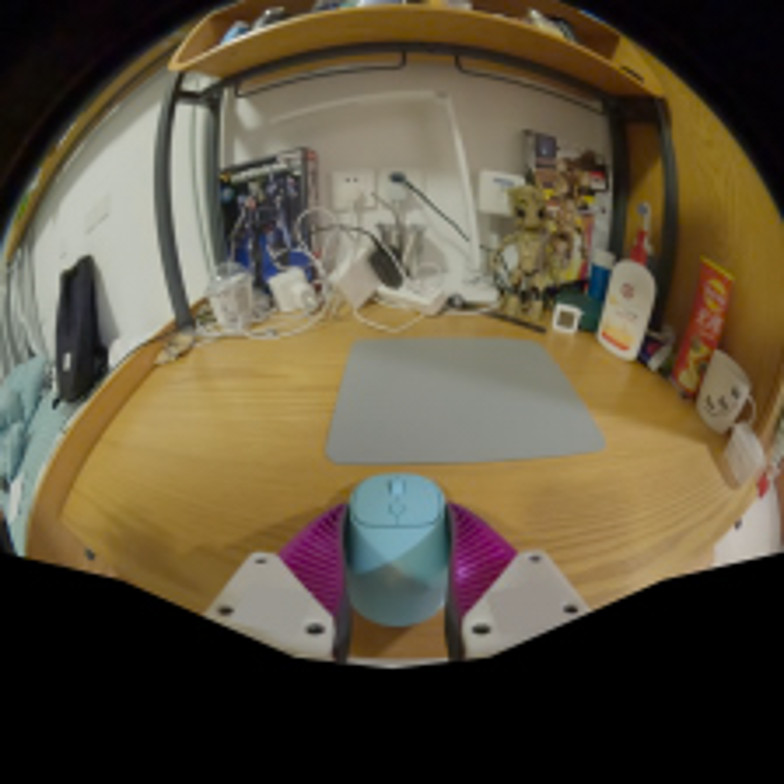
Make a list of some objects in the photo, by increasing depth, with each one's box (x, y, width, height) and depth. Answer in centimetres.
- gray mouse pad: [326, 340, 280, 126], 30.4 cm
- white lotion bottle: [595, 259, 63, 101], 31.2 cm
- small white square clock: [553, 304, 28, 28], 42.8 cm
- clear plastic cup: [206, 262, 46, 70], 43.4 cm
- blue model kit box: [220, 147, 98, 143], 45.0 cm
- white power adapter: [329, 248, 53, 60], 46.9 cm
- gold robot figurine: [490, 186, 74, 136], 47.1 cm
- white power adapter: [270, 266, 42, 46], 49.4 cm

